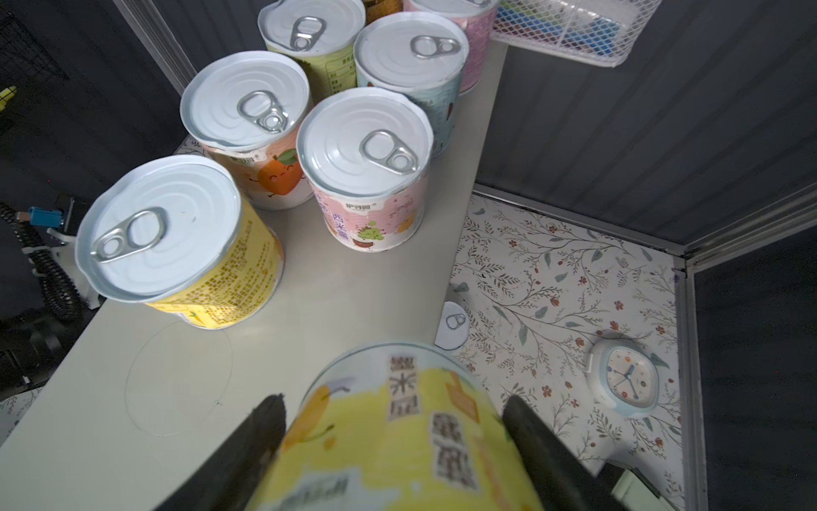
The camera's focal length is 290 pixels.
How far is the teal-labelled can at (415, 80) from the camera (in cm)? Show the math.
Actual size ≈ 6.6 cm
Opposite edges: (357, 69), (459, 89)
Apparent size = sqrt((459 - 357)^2 + (89 - 69)^2) = 104 px
Depth = focal length * actual size / apparent size = 290 * 6.6 / 104 = 18.4 cm
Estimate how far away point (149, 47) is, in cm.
62.0
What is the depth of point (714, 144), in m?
0.42
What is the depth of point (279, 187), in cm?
19.1
